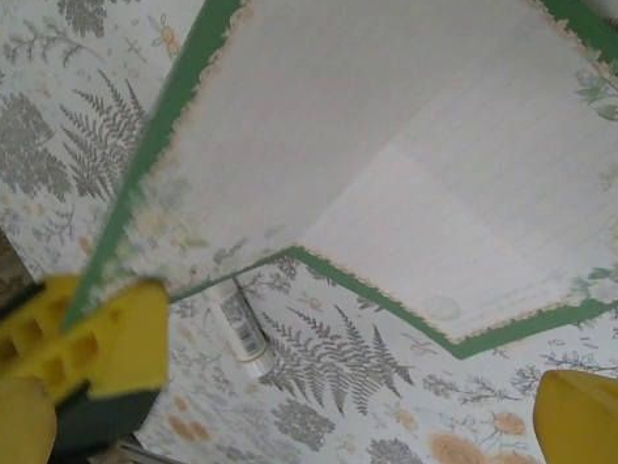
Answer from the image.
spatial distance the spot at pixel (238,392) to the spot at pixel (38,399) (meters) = 0.404
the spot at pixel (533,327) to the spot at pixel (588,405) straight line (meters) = 0.195
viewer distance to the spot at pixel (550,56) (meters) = 0.188
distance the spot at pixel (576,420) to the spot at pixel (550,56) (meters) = 0.148
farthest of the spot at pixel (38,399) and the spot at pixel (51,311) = spot at pixel (51,311)
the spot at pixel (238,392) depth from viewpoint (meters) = 0.476
